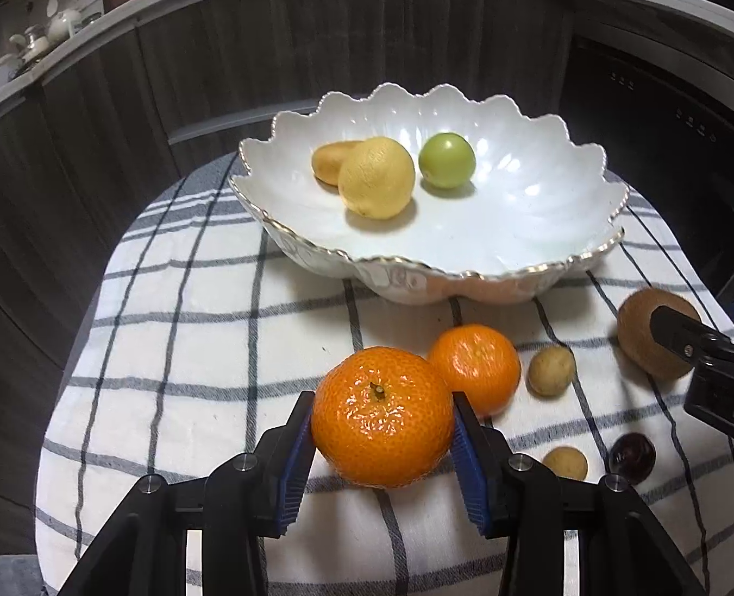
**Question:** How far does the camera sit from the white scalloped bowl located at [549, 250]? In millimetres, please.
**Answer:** about 209 mm

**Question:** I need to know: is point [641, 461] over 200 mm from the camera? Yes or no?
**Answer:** no

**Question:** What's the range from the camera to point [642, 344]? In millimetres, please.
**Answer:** about 139 mm

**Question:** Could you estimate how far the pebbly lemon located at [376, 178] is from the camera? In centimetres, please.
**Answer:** about 21.0 cm

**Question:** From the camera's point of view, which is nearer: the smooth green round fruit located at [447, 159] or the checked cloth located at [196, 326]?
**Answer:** the checked cloth

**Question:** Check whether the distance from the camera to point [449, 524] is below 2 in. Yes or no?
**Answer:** no

